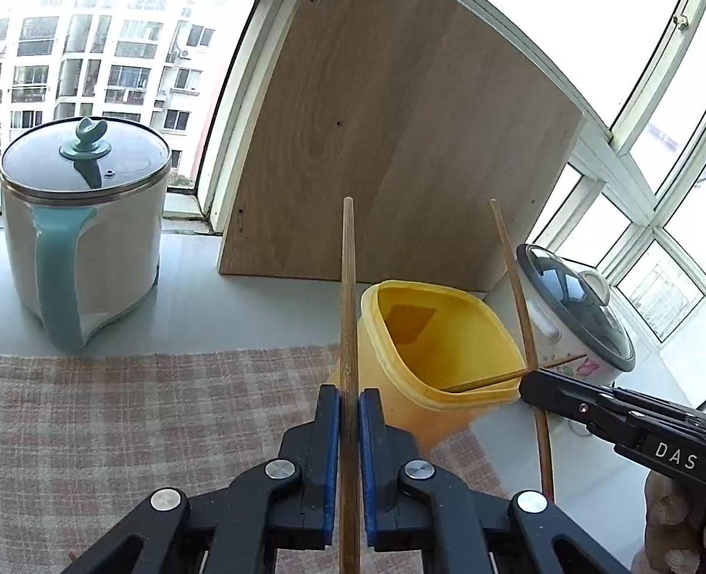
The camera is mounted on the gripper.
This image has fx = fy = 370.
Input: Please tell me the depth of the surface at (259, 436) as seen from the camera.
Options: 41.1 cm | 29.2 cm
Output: 29.2 cm
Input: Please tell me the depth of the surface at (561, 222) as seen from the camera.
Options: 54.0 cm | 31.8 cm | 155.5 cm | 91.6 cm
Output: 91.6 cm
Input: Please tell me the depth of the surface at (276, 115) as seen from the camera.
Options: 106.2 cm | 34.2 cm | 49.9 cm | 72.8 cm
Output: 34.2 cm
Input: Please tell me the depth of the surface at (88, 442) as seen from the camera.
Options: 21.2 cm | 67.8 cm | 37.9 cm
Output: 21.2 cm
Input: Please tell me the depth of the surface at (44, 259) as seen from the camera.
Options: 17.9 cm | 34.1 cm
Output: 17.9 cm
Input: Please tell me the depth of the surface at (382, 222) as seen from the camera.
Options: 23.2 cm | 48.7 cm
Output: 48.7 cm
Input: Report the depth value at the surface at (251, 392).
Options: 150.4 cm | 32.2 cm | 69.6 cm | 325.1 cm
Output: 32.2 cm
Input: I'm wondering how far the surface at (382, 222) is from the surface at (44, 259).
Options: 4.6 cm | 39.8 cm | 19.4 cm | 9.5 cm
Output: 39.8 cm
